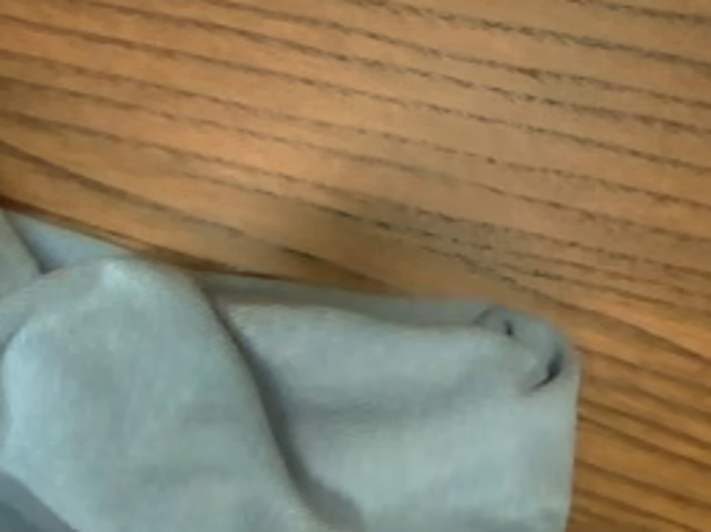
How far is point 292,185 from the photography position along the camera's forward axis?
0.722 ft

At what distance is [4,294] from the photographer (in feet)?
0.618

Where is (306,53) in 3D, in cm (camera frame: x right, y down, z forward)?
(-1.1, -5.1, 21.9)

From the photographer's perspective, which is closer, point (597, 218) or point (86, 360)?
point (86, 360)

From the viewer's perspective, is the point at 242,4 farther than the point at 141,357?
Yes

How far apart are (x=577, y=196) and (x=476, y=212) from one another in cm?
2.6

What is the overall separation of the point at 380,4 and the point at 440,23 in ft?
0.050

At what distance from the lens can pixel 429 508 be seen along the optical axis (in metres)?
0.191

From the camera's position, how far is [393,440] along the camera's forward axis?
0.189m

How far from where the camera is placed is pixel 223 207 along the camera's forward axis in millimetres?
220

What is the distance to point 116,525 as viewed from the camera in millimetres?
187

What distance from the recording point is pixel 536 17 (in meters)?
0.219

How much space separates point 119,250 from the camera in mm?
220

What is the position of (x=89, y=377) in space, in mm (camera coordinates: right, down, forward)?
(-53, 22, 180)

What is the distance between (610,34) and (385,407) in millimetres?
109

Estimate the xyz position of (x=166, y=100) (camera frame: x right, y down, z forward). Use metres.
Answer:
(-0.045, -0.040, 0.219)

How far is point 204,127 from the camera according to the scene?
0.720ft

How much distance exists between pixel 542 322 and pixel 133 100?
0.371ft

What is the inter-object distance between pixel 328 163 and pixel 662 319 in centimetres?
9.3

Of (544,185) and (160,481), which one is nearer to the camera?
(160,481)

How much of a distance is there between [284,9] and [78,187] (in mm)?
65
